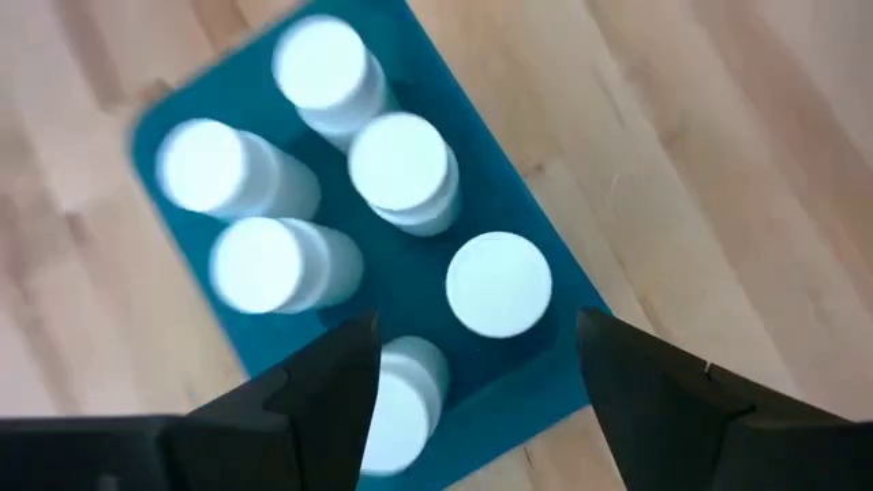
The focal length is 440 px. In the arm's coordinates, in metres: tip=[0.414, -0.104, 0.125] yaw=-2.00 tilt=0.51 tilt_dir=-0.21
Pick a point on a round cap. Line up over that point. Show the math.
Round cap: at (498, 278)
Where the gripper would land: (484, 324)
Offset right in the image ≈ 0.004 m
Offset up in the image ≈ 0.015 m
Image right, in the arm's axes = (cos(yaw), sin(yaw)) = (cos(-2.00), sin(-2.00)) = (-0.416, -0.909)
Image up, in the arm's axes = (-sin(yaw), cos(yaw)) = (0.909, -0.416)
Move = offset right · image right + offset up · image up = 0.004 · (-0.416, -0.909) + 0.015 · (0.909, -0.416) = (0.012, -0.010) m
Target = tip + move = (0.414, -0.104) + (0.012, -0.010) = (0.426, -0.114) m
Distance to move = √(0.012² + (-0.010)²) = 0.016 m
Lined up already (within 0.02 m)? 0.016 < 0.02, so yes
